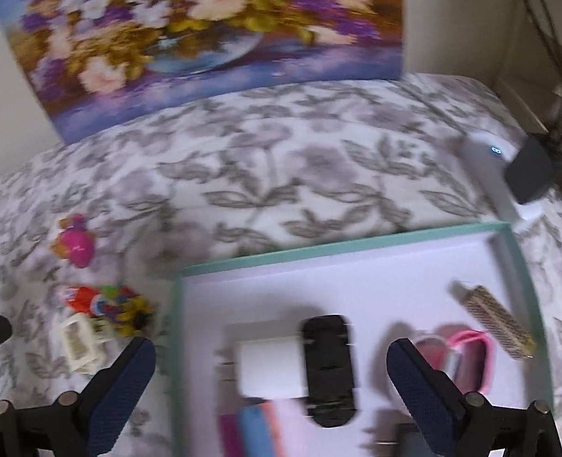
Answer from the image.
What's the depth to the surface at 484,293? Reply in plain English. Approximately 170 mm.
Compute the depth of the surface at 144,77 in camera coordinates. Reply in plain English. Close to 333 mm.
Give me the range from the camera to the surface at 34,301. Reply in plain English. It's 237 mm away.
